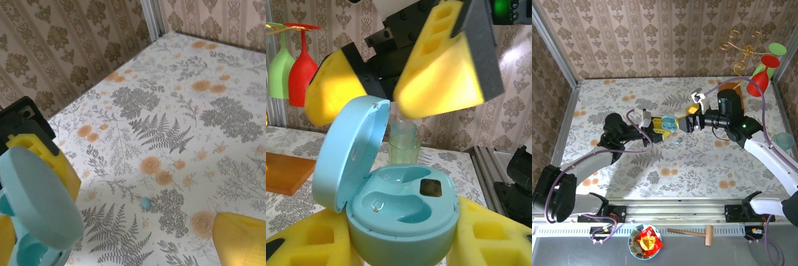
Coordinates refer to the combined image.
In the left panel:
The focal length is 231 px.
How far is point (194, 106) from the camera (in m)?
0.511
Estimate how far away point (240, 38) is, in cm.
58.1
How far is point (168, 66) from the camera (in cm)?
64.2
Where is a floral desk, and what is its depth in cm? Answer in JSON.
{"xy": [227, 115], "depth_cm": 46.3}
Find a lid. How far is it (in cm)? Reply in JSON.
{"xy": [38, 197], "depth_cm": 9.4}
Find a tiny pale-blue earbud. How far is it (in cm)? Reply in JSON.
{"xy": [145, 203], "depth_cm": 39.8}
